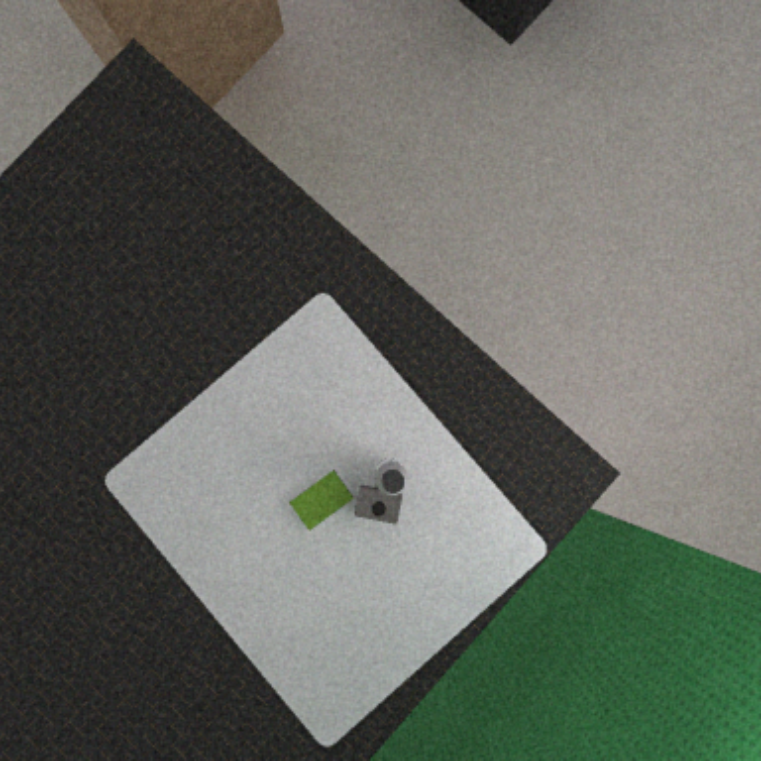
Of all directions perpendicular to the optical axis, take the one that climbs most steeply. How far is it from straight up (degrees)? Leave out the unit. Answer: 86
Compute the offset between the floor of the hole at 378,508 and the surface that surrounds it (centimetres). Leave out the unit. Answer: 2.8
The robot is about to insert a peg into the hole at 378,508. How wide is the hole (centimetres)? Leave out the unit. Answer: 2.1
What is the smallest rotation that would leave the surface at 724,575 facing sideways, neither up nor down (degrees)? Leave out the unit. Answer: 0
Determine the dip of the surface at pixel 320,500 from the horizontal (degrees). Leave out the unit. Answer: 6
